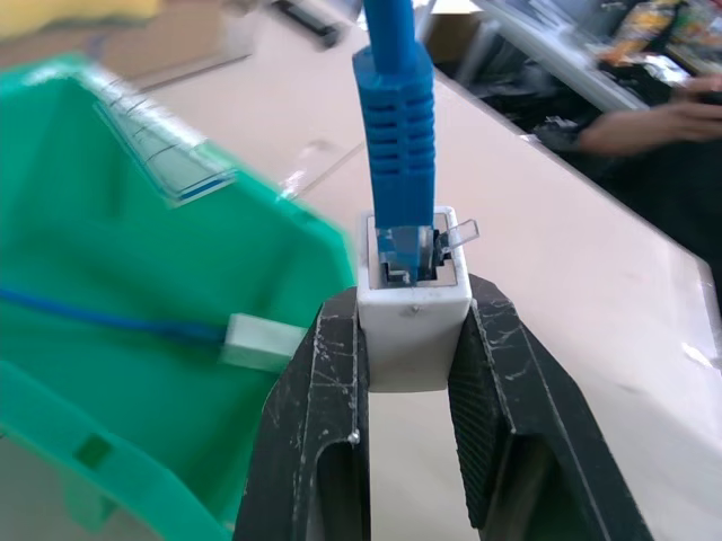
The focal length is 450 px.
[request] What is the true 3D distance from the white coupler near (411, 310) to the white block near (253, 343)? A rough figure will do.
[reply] 14 cm
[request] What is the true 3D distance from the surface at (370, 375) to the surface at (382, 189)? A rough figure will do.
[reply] 4 cm
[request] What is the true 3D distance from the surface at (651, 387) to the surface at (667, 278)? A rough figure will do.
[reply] 19 cm
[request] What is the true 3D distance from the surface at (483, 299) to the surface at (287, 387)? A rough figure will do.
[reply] 4 cm
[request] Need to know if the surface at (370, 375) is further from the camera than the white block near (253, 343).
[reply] Nope
